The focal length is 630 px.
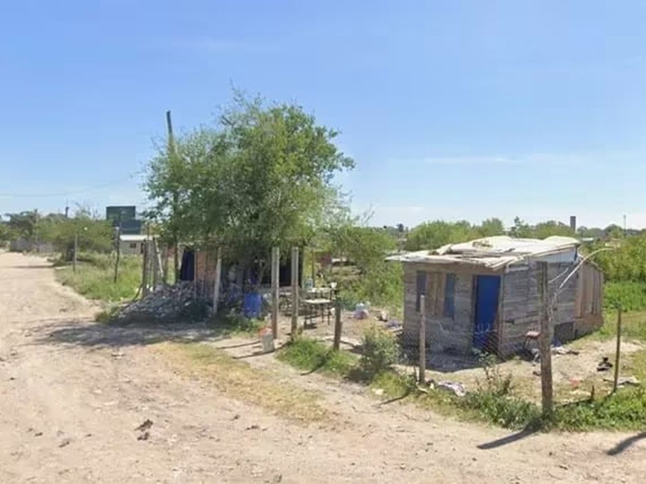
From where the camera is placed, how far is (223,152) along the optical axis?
17.6 metres

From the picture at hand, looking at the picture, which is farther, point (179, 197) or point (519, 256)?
point (179, 197)

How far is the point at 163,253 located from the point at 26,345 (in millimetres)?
8558

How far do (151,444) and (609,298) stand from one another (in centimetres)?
2159

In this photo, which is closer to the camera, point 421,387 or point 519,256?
point 421,387

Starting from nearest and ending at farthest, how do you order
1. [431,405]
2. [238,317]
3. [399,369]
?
[431,405] < [399,369] < [238,317]

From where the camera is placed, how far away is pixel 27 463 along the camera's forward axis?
249 inches

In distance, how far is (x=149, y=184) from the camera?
1779cm

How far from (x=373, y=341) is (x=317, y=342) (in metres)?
2.47

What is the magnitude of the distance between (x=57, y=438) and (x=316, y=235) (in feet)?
41.1

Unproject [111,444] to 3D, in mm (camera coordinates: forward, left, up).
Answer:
(7024, 2405, -2301)

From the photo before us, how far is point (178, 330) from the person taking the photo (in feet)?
51.5

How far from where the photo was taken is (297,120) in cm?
1869

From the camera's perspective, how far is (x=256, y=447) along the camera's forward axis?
23.1ft

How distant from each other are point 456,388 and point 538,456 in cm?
257

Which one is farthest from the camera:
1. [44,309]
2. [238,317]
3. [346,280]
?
[346,280]

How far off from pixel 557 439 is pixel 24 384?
25.7ft

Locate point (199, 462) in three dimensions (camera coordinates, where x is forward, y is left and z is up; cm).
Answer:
(652, 130, -231)

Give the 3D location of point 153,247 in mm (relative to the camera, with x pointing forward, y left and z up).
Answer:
(20754, 5669, -192)

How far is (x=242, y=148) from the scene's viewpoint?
17.4 meters

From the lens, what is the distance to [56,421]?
7.87 meters

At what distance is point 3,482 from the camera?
584 cm

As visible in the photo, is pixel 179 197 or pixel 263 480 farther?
pixel 179 197
